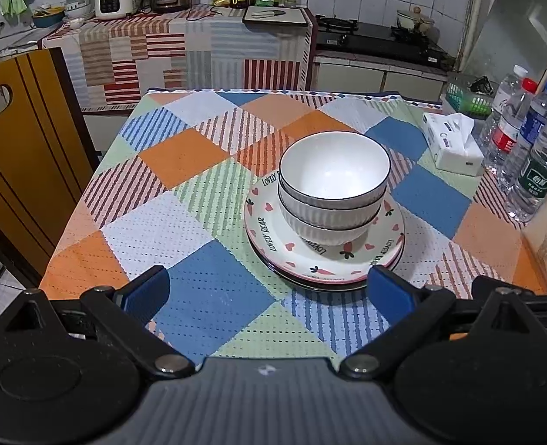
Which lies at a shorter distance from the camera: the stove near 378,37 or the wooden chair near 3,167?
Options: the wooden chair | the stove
the wooden chair
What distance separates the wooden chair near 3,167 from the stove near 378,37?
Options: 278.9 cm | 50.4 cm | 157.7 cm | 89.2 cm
157.7 cm
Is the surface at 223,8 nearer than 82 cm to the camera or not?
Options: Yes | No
No
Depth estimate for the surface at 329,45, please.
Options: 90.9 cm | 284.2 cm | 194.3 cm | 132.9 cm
132.9 cm
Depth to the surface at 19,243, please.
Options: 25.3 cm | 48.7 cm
48.7 cm
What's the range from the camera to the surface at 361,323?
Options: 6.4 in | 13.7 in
13.7 in
